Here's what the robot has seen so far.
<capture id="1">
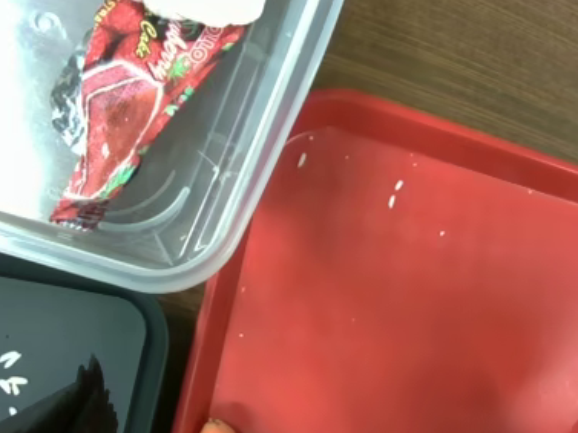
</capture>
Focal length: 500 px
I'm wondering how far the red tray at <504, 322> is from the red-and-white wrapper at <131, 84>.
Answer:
0.210m
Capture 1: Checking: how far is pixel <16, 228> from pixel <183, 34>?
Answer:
0.136m
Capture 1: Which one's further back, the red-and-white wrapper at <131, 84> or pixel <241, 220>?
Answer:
the red-and-white wrapper at <131, 84>
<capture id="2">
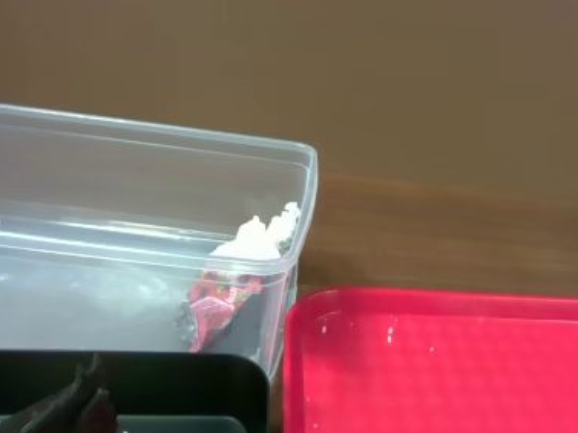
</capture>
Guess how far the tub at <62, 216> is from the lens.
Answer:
0.459m
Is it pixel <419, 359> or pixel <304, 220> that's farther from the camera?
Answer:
pixel <419, 359>
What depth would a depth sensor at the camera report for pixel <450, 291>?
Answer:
0.417m
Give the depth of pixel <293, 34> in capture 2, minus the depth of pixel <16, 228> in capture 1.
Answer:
0.435m
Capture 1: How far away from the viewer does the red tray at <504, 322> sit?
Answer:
0.246m
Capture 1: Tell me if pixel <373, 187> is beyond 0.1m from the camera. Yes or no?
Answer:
yes
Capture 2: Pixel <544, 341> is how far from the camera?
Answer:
0.360m
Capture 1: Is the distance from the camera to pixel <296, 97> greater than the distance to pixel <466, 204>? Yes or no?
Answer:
no
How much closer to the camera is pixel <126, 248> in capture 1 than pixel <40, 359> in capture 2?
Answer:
0.065m
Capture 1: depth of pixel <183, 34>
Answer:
0.225m
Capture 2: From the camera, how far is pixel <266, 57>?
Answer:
0.567m
